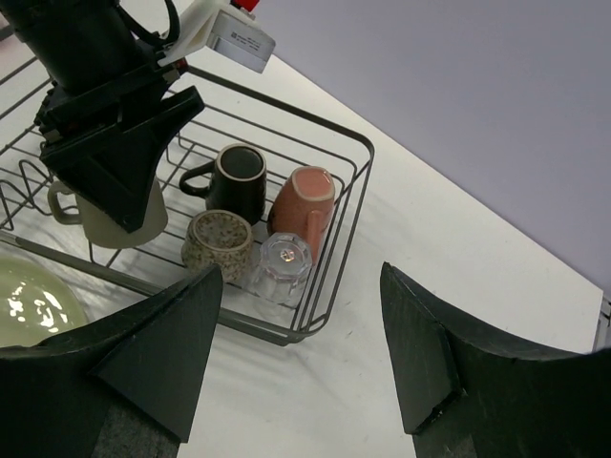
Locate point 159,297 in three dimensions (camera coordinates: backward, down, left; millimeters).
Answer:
(-107, 20, 44)

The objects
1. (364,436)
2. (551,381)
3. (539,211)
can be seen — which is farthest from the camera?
(539,211)

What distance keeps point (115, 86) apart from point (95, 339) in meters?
0.193

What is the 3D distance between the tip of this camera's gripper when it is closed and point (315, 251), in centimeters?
23.7

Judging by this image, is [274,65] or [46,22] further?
[274,65]

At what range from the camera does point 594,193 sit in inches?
19.06

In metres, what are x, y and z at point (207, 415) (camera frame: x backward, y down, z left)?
(-0.340, 0.171, 0.096)

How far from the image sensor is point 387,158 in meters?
0.591

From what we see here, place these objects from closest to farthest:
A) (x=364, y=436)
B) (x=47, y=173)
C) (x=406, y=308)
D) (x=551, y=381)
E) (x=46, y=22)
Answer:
(x=551, y=381), (x=406, y=308), (x=46, y=22), (x=364, y=436), (x=47, y=173)

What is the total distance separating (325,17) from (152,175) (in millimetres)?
419

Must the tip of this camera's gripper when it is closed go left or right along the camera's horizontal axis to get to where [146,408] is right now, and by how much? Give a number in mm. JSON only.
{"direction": "left", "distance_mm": 33}

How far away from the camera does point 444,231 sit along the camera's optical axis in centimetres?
53.7

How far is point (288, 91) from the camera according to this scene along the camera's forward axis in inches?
24.48

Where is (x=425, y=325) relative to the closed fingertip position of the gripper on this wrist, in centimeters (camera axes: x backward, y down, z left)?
(6.1, 0.5, -3.1)

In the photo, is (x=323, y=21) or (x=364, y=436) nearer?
(x=364, y=436)

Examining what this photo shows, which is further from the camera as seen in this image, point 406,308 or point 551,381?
point 406,308

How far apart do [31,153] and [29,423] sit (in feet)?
1.610

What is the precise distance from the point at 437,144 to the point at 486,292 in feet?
0.751

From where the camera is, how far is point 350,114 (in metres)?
0.626

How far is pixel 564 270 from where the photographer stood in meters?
0.555

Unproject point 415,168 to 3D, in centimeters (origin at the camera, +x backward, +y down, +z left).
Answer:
(-59.5, -9.3, -16.0)

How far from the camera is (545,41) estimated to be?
416 millimetres

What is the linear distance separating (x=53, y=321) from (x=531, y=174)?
0.590m

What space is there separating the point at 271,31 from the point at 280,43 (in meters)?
0.023

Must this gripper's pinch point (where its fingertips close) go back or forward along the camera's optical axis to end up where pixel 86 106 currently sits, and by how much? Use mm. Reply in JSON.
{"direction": "forward", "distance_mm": 73}

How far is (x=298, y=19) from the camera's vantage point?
579 mm

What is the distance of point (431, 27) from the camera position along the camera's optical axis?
475mm
